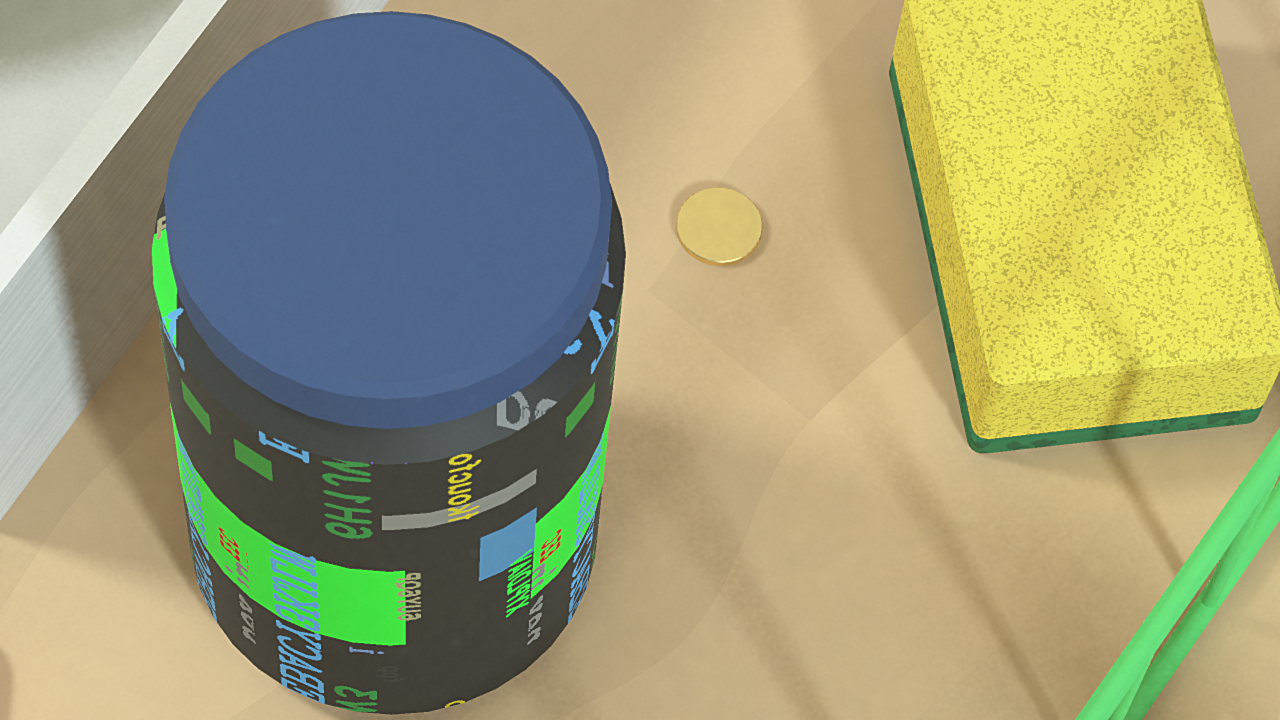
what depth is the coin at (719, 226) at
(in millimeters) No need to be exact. 762
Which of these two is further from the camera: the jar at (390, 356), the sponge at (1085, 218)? sponge
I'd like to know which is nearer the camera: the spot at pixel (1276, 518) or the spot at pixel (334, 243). spot at pixel (334, 243)
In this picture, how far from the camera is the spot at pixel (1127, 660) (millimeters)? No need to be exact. 634
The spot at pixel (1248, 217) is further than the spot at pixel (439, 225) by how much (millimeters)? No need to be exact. 131
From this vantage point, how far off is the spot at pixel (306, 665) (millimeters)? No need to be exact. 688
